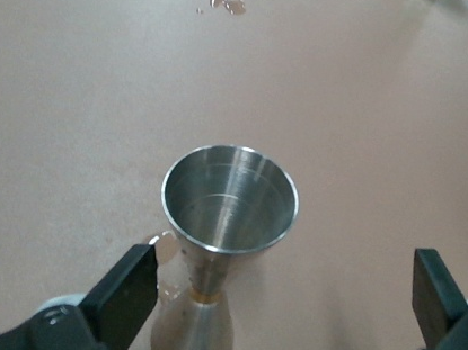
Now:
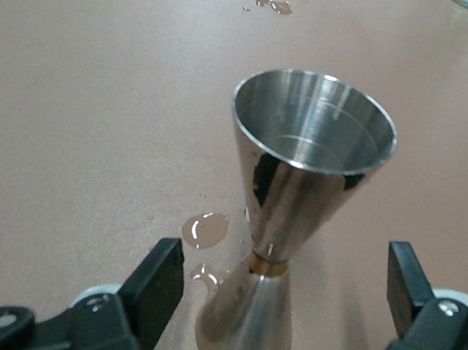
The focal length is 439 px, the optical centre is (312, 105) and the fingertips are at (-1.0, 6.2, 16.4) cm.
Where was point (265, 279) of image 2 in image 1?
[204, 306]
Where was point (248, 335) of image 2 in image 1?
[193, 346]
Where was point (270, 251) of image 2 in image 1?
[206, 288]
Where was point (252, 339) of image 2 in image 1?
[196, 349]
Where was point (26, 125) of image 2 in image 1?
out of view
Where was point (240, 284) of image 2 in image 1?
[184, 309]
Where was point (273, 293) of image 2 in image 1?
[212, 315]
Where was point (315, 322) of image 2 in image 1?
[254, 325]
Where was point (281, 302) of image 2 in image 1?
[220, 319]
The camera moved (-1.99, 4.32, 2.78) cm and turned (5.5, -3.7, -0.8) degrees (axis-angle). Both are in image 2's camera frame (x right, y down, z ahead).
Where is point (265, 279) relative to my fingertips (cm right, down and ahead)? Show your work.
Match in image 1: (204, 306)
Lens distortion: small
Corrected for the turn = (204, 306) rotated by (-5.5, 3.7, 0.8) degrees = (226, 355)
Parallax in y = 355 − 279 = 76 px
Pixels from centre = 355 − 105 = 250 px
Depth = (focal length × move down − pixels from centre × move ahead) ÷ parallax = (439 × 4.32 − 250 × 2.78) ÷ 76 = (1896.48 − 695) ÷ 76 = 1201.48 ÷ 76 = 15.8 cm
Right of the camera = (x − centre x) × depth ÷ focal length = (265 − 312) × 15.8 ÷ 439 = -1.7 cm
Down from the camera = (y − centre y) × depth ÷ focal length = (279 − 105) × 15.8 ÷ 439 = 6.3 cm
Offset = (right, down, depth) − fingertips = (-1.7, 6.3, 15.8) − (-1.0, 6.2, 16.4) = (-0.7, 0.1, -0.6) cm
If I closed now, would that point be between the fingertips? yes
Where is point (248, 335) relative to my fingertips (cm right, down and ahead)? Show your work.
Match in image 1: (193, 346)
Lens distortion: small
Corrected for the turn = (193, 346) rotated by (-5.5, 3.7, 0.8) degrees = (213, 398)
Parallax in y = 398 − 335 = 63 px
Pixels from centre = 398 − 105 = 293 px
Depth = (focal length × move down − pixels from centre × move ahead) ÷ parallax = (439 × 4.32 − 293 × 2.78) ÷ 63 = (1896.48 − 814.54) ÷ 63 = 1081.94 ÷ 63 = 17.2 cm
Right of the camera = (x − centre x) × depth ÷ focal length = (248 − 312) × 17.2 ÷ 439 = -2.5 cm
Down from the camera = (y − centre y) × depth ÷ focal length = (335 − 105) × 17.2 ÷ 439 = 9.0 cm
Offset = (right, down, depth) − fingertips = (-2.5, 9.0, 17.2) − (-1.0, 6.2, 16.4) = (-1.5, 2.8, 0.8) cm
If I closed now, would that point be between the fingertips? no
